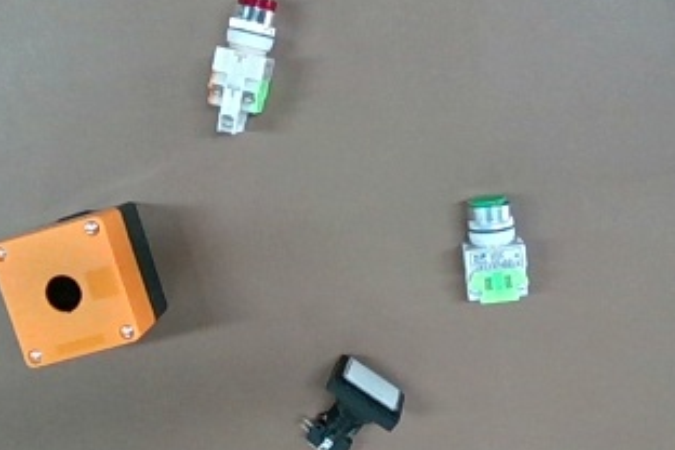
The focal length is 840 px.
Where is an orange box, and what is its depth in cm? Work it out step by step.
Location: (78, 278)
Edge pixels: (7, 309), (152, 264)
Size in the image = √((152 − 7)² + (309 − 264)²) = 152 px
True size ≈ 8.6 cm
Distance from the camera = focal length × true size / size in the image = 840 × 8.6 / 152 = 47.5 cm
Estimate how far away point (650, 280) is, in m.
0.537
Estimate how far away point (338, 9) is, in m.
0.516
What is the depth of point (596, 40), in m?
0.515
